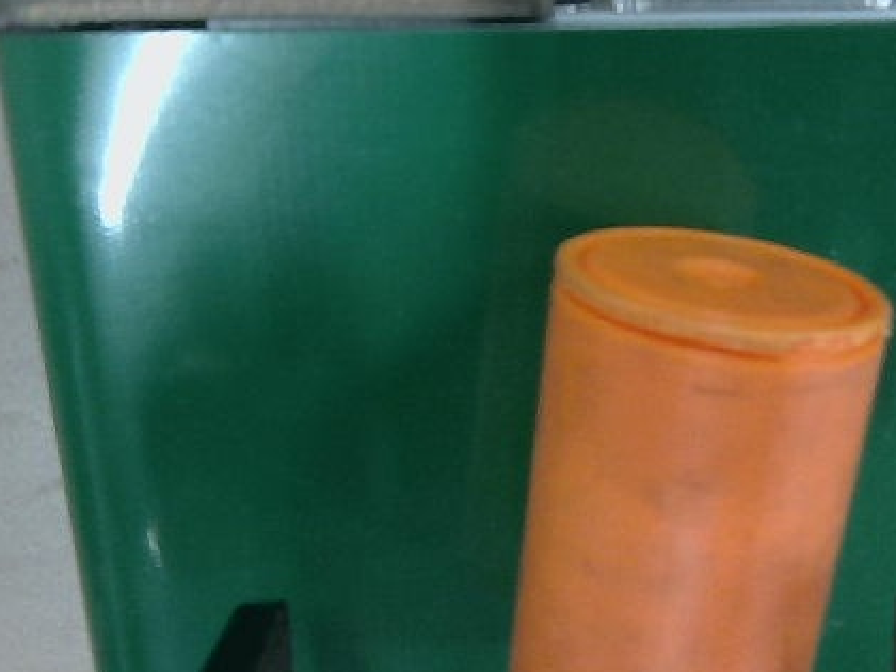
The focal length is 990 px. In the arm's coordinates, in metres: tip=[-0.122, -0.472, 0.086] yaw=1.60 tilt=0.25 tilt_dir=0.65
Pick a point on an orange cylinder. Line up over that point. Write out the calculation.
Orange cylinder: pixel (711, 361)
Where the gripper would land: (583, 618)
Error right in the picture ≈ 0.012 m
Error up in the picture ≈ 0.054 m
Picture right, in the arm's axes = (cos(yaw), sin(yaw)) = (cos(1.60), sin(1.60)) = (-0.029, 1.000)
Picture up, in the arm's axes = (-sin(yaw), cos(yaw)) = (-1.000, -0.029)
Move = error right × picture right + error up × picture up = 0.012 × (-0.029, 1.000) + 0.054 × (-1.000, -0.029) = (-0.054, 0.010) m
New position = tip + move = (-0.122, -0.472) + (-0.054, 0.010) = (-0.176, -0.462) m
Length of the move = √((-0.054)² + 0.010²) = 0.055 m
Already lined up (within 0.02 m)? 0.055 ≥ 0.02, so no
